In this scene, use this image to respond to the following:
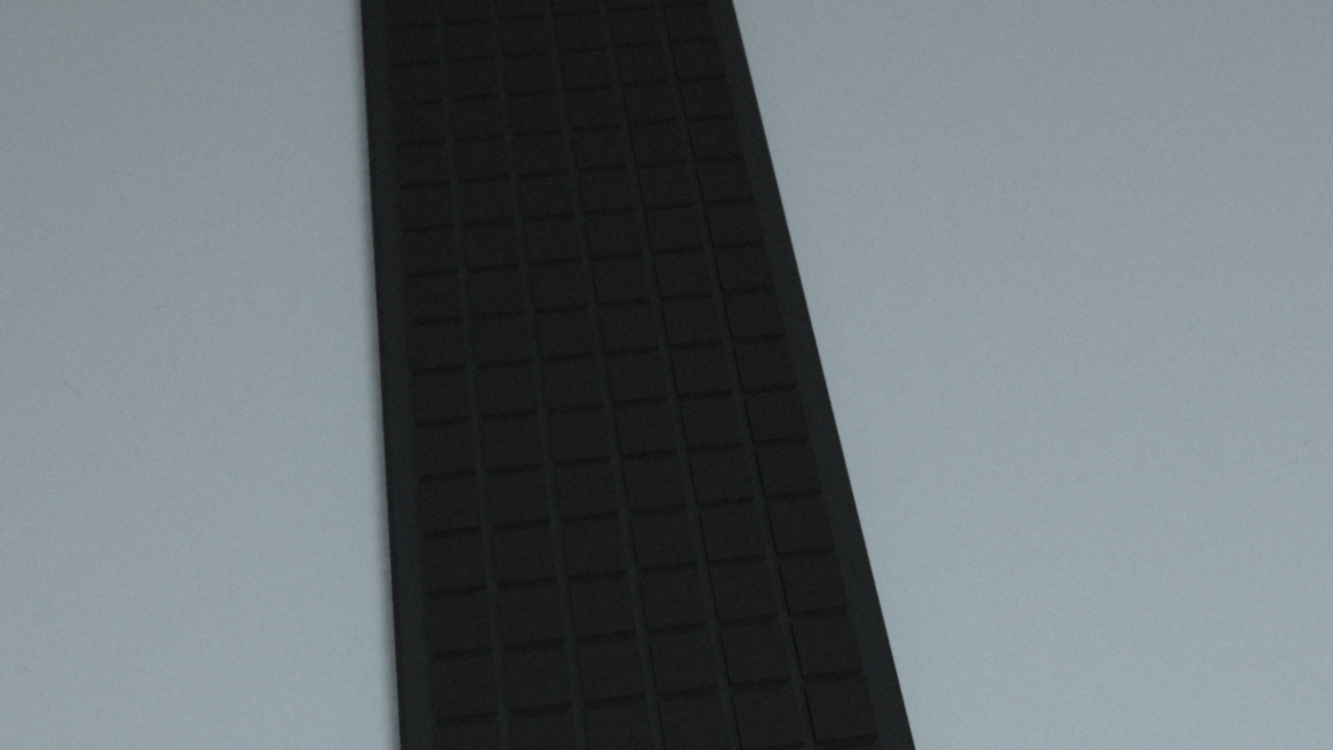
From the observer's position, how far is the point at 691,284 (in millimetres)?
558

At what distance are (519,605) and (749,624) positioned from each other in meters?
0.06

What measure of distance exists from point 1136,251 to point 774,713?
0.21 meters

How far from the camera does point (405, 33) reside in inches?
24.67

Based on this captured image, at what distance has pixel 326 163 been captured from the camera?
2.007 ft

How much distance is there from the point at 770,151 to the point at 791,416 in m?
0.12

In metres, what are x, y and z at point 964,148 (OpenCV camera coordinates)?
(0.101, -0.076, 0.620)

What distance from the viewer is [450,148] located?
1.959 feet

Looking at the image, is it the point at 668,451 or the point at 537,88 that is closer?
the point at 668,451

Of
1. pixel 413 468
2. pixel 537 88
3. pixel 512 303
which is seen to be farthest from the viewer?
pixel 537 88

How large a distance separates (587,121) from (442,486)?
15.0 cm

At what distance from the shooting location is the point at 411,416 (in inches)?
20.84

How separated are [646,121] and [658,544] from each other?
166mm

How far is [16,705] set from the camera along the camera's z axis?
1.594 feet

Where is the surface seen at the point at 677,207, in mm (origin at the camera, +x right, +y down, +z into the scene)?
(3, -53, 581)

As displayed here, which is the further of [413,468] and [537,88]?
[537,88]

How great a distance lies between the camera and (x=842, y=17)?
26.00 inches

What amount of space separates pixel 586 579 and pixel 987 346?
154 millimetres

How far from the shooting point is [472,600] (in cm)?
48.8

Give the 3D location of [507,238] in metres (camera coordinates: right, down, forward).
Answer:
(-0.049, -0.042, 0.569)

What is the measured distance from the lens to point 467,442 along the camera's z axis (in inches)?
20.48

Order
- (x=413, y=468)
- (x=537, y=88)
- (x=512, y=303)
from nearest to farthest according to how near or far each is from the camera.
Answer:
(x=413, y=468), (x=512, y=303), (x=537, y=88)
